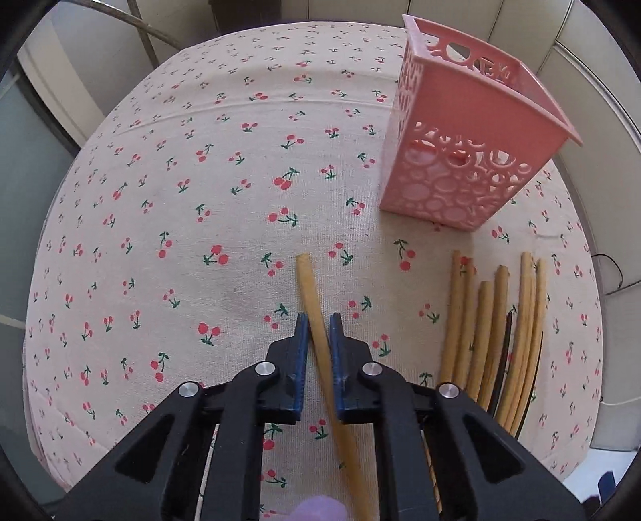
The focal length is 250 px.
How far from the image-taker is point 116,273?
13.3 centimetres

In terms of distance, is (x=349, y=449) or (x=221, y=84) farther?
(x=221, y=84)

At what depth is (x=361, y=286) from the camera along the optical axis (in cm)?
13.2

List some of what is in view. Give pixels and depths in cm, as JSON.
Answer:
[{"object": "cherry-print tablecloth", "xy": [180, 241], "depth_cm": 14.0}, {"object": "pink perforated holder", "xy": [461, 160], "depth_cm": 8.9}, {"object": "single wooden chopstick", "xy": [311, 289], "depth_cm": 13.0}]

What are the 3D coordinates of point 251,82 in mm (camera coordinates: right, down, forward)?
(-68, -178, 191)

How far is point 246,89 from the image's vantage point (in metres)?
0.19

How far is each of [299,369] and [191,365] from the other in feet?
0.25

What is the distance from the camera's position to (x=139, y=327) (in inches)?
4.79

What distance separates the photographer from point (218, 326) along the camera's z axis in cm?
12.4

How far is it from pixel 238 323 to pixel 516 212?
8.49 inches

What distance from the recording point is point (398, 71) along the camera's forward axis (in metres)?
0.19

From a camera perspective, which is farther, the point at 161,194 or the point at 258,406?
the point at 161,194

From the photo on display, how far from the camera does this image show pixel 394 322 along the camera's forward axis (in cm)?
12.6

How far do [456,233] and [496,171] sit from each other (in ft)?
0.20

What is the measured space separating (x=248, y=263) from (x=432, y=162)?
0.357ft

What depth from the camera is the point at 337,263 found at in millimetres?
136

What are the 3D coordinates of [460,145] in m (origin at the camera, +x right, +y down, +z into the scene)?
(0.057, -0.047, 0.081)

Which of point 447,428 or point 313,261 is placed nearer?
point 447,428
